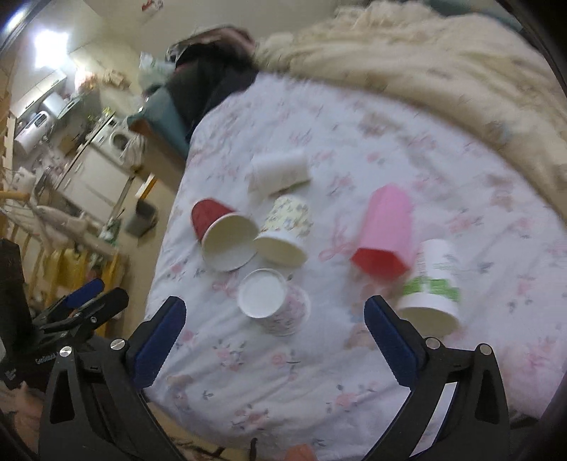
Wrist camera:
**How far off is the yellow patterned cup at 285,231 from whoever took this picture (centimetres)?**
25.0 centimetres.

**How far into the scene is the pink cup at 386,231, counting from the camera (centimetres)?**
20.0 centimetres.

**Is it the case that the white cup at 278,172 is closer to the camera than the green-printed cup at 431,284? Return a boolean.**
False

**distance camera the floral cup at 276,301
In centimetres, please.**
20.5 centimetres.

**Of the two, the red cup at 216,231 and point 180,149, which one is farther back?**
Point 180,149.

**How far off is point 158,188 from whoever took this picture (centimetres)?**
174.7 centimetres.

